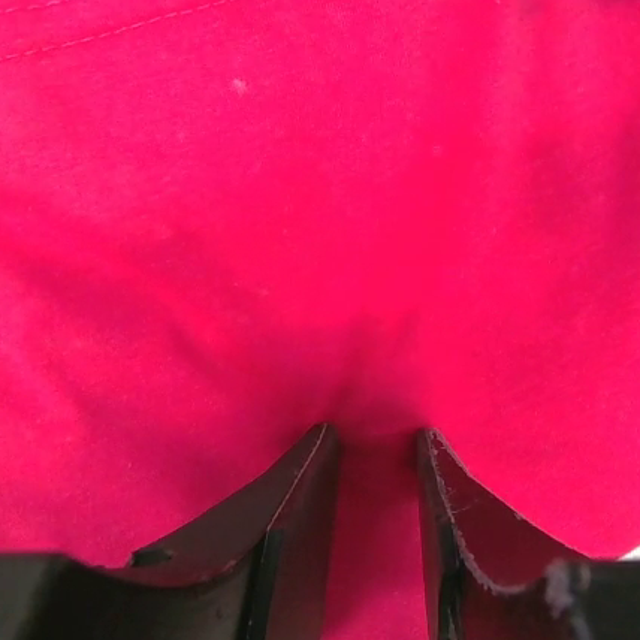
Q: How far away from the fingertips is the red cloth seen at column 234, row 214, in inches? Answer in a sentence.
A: Measured at the fingertips, my distance to the red cloth seen at column 234, row 214 is 2.5in.
